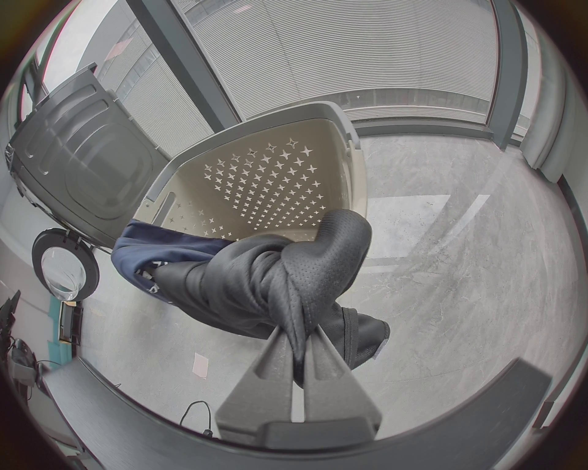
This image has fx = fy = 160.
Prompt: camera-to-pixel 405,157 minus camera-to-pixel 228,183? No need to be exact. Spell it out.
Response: nineteen centimetres

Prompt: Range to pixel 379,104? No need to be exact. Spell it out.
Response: fifty-nine centimetres

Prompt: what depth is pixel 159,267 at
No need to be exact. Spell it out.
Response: seventeen centimetres

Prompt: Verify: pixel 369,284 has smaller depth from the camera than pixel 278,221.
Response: yes

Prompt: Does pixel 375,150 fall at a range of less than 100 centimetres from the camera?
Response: yes

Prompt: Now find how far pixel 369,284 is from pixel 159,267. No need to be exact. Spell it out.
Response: forty-five centimetres

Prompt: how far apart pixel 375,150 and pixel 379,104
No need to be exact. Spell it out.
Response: twenty-seven centimetres

